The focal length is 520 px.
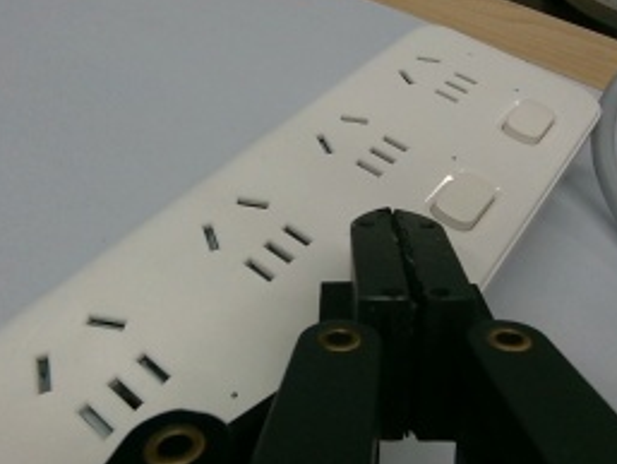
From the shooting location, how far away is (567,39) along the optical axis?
27.6 centimetres

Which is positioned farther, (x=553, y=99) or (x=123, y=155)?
(x=123, y=155)

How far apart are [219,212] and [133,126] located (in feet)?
0.268

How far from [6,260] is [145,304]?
0.214 ft

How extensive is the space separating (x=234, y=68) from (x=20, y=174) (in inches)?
3.43

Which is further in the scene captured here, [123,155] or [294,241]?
[123,155]

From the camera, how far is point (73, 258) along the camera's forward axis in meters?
0.149

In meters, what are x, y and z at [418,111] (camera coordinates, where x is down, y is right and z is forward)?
(-0.035, 0.032, 0.149)

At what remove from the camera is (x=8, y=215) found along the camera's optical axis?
158 mm

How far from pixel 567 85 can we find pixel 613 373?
9.0cm

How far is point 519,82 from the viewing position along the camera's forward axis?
0.526 ft

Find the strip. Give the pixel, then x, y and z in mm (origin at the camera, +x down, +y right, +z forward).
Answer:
[234,284], at (11, -15, 110)

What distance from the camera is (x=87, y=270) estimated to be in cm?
11.2

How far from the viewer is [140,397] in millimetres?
95

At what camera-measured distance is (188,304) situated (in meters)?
0.107

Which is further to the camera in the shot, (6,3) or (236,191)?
(6,3)

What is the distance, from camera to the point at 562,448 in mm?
49

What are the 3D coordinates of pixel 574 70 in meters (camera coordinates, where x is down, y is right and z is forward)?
(-0.083, 0.137, 0.257)

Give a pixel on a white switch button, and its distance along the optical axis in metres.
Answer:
(462, 198), 0.127 metres
